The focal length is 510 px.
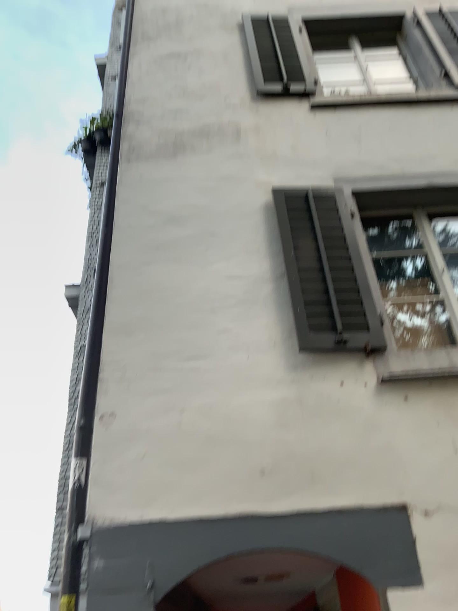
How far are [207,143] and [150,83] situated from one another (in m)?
1.03

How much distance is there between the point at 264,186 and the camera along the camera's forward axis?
389cm

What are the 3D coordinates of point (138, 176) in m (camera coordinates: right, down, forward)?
(-0.72, -1.00, 4.02)

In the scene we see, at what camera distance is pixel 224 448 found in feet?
9.30

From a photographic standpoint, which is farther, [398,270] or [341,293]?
[398,270]

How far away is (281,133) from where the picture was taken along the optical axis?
167 inches

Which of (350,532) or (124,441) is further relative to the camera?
(124,441)

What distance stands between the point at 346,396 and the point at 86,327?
5.77 ft

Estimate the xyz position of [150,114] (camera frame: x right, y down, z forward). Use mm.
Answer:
(-694, -1650, 4445)

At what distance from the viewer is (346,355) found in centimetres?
310

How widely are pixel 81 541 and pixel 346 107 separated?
12.8ft

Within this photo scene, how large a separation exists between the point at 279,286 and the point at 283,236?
42 cm

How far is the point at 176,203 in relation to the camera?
12.6 ft

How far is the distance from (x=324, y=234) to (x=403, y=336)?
35.2 inches

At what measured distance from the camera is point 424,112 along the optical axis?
4.41m

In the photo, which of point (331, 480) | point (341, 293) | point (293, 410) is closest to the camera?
point (331, 480)

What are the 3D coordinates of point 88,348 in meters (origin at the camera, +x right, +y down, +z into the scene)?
(-0.92, 0.29, 3.31)

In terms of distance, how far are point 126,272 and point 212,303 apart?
0.66 meters

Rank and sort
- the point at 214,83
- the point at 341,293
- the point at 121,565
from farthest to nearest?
the point at 214,83 → the point at 341,293 → the point at 121,565

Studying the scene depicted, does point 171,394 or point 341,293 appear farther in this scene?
point 341,293

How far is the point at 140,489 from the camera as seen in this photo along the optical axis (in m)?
2.73

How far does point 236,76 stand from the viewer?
15.5ft

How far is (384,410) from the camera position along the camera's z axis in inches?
115
